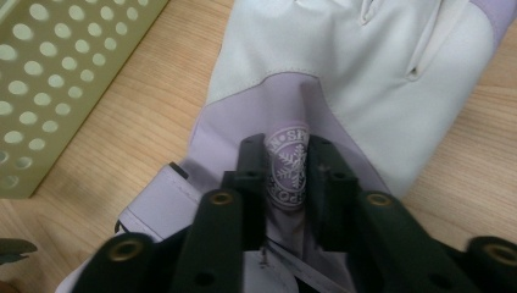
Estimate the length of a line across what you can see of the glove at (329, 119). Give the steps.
Physical span ≈ 10.4 cm
Edges: (218, 59), (421, 169)
Span in the image = sqrt((421 - 218)^2 + (169 - 59)^2) = 231 px
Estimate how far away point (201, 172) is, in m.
0.144
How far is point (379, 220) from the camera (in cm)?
6.2
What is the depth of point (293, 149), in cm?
9.2
